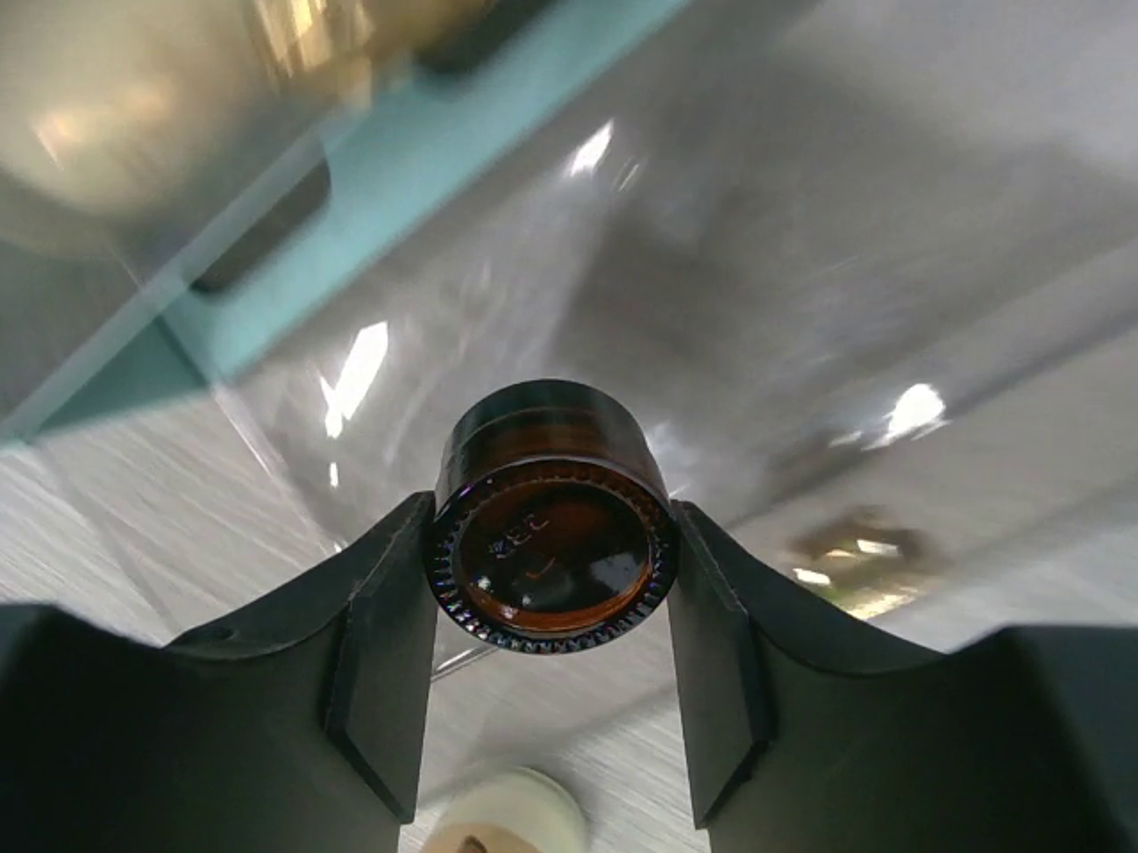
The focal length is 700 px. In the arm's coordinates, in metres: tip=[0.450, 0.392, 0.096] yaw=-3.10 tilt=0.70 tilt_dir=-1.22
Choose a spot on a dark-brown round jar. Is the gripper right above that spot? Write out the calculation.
Dark-brown round jar: at (548, 573)
Going straight down, the gripper lands at: (558, 509)
Gap right in the image ≈ 0.004 m
Gap up in the image ≈ -0.004 m
Image right, in the arm's axes = (cos(yaw), sin(yaw)) = (cos(-3.10), sin(-3.10)) = (-0.999, -0.042)
Image up, in the arm's axes = (-sin(yaw), cos(yaw)) = (0.042, -0.999)
Move = gap right × image right + gap up × image up = 0.004 × (-0.999, -0.042) + (-0.004) × (0.042, -0.999) = (-0.004, 0.004) m
New position = tip + move = (0.450, 0.392) + (-0.004, 0.004) = (0.446, 0.396) m
Distance to move = √((-0.004)² + 0.004²) = 0.006 m
Lined up (within 0.02 m)? 0.006 < 0.02, so yes
